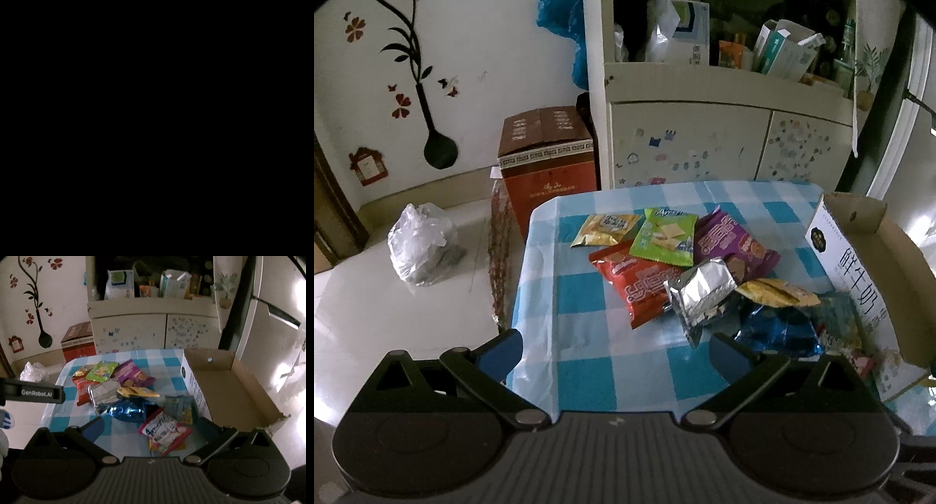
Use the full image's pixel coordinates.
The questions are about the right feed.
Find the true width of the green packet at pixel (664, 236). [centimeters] 6.3 cm
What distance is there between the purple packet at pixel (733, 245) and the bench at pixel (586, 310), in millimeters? 188 mm
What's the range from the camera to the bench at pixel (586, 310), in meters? 0.311 m
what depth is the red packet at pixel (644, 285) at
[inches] 11.6 in
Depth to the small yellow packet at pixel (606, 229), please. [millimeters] 359 mm
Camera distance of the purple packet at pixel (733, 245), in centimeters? 32.4 cm
